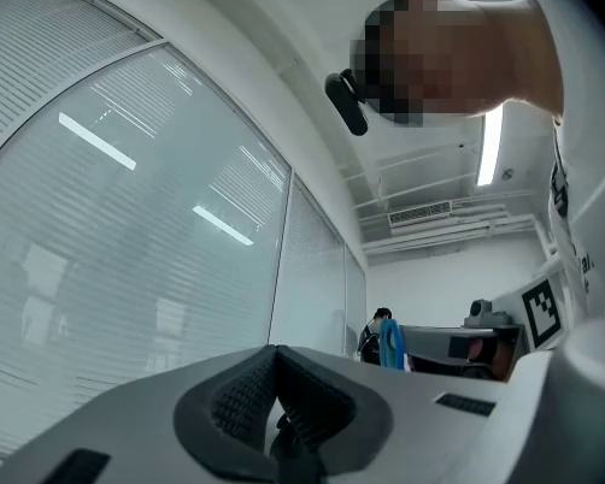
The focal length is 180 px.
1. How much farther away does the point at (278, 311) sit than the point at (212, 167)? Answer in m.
0.17 m
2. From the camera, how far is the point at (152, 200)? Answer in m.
0.40 m
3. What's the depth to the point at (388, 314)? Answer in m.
1.82 m
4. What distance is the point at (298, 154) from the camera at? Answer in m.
1.29 m
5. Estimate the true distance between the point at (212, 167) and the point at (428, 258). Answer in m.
2.84 m
